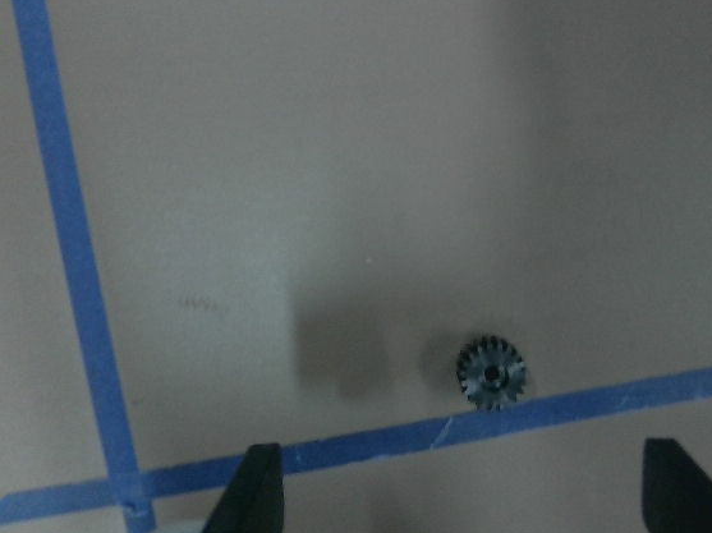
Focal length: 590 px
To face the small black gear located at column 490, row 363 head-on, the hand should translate 1.2 centimetres right and 1.5 centimetres up.
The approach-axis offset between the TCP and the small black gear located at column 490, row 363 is 3.2 centimetres.
